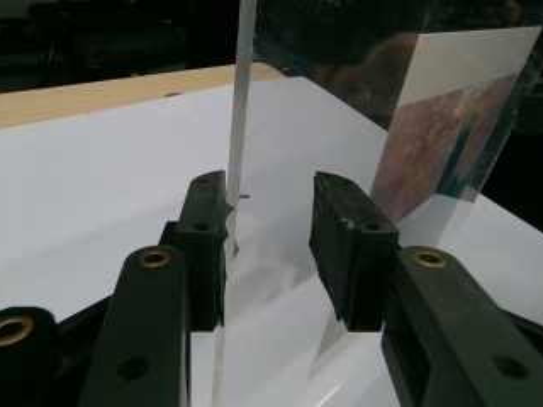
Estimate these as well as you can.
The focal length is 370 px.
Operator: Point (119, 48) is how far from the camera (centimeters)? Digits only.
Robot: 105.5
Operator: Does point (187, 139) sit beyond the 26 centimetres mark from the camera?
Robot: Yep
Operator: Would point (83, 338) be more than 10 centimetres from the camera in this shot?
Robot: Nope
Operator: What's the camera depth reading for point (187, 243) (centimeters)? Digits only.
Robot: 7.5
Operator: i need the depth for point (58, 175)
(Unit: centimeters) Digits only.
Robot: 34.1
